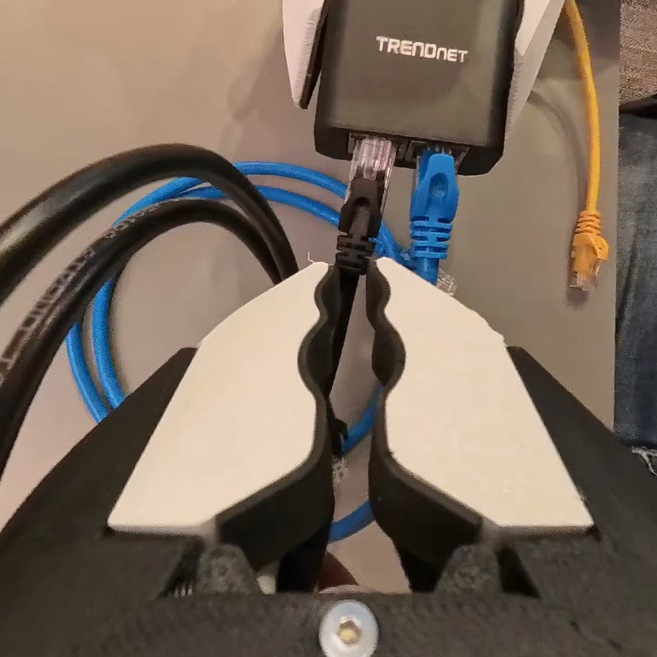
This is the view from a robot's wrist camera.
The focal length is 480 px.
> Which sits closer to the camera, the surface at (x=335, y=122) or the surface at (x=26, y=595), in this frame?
The surface at (x=26, y=595)
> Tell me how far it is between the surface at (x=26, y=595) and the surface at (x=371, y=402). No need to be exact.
Roughly 17 cm
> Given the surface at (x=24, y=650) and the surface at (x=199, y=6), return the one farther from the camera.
The surface at (x=199, y=6)
